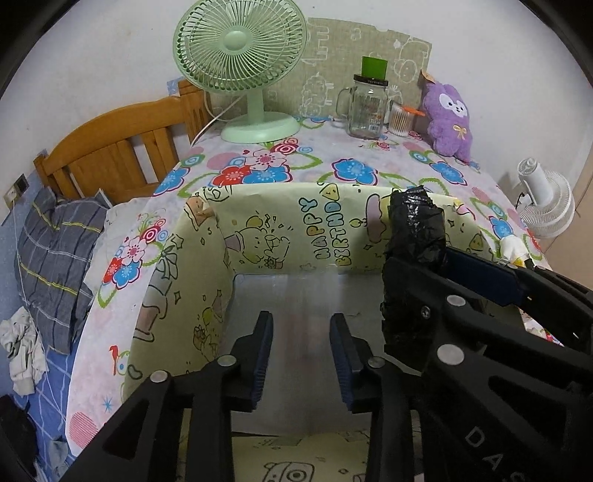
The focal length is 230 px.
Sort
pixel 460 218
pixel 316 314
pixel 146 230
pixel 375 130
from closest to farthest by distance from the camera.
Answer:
1. pixel 460 218
2. pixel 316 314
3. pixel 146 230
4. pixel 375 130

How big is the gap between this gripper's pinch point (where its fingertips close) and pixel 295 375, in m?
0.049

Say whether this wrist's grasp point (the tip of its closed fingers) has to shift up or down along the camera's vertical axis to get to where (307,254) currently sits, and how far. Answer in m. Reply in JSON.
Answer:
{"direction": "up", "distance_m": 0.038}

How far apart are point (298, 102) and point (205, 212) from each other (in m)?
0.506

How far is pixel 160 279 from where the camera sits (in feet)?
0.304

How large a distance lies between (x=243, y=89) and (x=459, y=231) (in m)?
0.371

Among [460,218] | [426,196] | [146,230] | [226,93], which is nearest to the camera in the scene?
[426,196]

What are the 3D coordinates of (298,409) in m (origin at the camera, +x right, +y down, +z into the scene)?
(0.000, 0.101, 0.130)

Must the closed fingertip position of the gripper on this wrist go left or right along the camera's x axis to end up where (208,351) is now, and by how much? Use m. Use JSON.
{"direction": "left", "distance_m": 0.057}

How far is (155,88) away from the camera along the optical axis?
1.271 feet

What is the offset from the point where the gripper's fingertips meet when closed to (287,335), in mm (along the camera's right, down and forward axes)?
(-8, 23, 34)

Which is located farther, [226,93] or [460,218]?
[226,93]

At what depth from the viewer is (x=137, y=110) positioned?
406mm

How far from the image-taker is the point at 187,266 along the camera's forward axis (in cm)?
11.6

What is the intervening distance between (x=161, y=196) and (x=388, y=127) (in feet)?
1.773

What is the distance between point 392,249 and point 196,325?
11.5 centimetres

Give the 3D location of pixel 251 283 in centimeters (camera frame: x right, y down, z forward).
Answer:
(-4.0, 2.1, 19.0)

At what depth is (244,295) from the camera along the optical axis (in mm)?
185

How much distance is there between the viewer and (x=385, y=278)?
4.22 inches

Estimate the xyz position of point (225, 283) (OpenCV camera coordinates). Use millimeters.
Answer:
(-56, 18, 167)

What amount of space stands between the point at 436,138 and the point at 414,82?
17.4 centimetres

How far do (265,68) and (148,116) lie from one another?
406 millimetres

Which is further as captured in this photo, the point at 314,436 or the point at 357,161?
the point at 357,161

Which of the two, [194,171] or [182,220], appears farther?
[194,171]

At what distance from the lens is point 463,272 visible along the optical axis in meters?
0.100

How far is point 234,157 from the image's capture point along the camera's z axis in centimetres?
35.5

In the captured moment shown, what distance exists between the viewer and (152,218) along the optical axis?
0.261 m
